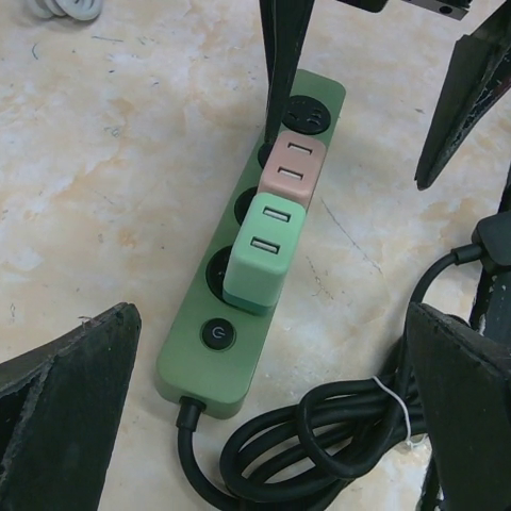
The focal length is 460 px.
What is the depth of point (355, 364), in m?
0.260
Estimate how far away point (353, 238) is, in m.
0.305
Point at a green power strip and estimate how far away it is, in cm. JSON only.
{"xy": [212, 348], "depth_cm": 22.0}
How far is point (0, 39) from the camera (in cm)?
34.1
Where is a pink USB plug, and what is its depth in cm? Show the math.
Pixel: (291, 175)
Edges: (269, 159), (318, 176)
Size in the image = √((318 - 269)² + (176 - 159)²) = 52 px
Physical size ≈ 2.5 cm
Depth = focal length × physical size / size in the image = 460 × 2.5 / 52 = 22.1 cm
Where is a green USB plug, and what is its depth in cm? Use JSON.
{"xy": [268, 236], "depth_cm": 20.0}
